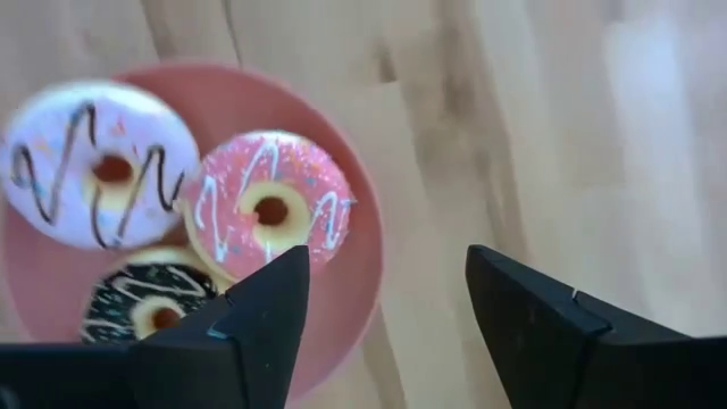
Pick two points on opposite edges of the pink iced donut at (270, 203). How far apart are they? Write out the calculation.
Physical size ~ 8.3 cm
Edge pixels: (183, 212), (351, 195)
Size in the image = sqrt((351 - 183)**2 + (212 - 195)**2) = 169 px
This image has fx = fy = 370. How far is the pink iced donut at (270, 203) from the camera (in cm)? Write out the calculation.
Depth = focal length * physical size / size in the image = 370 * 8.3 / 169 = 18.2 cm
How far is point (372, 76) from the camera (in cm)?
22.1
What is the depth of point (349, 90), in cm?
22.0
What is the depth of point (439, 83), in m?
0.22
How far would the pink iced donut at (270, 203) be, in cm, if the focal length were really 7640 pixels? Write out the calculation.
Depth = focal length * physical size / size in the image = 7640 * 8.3 / 169 = 375.2 cm
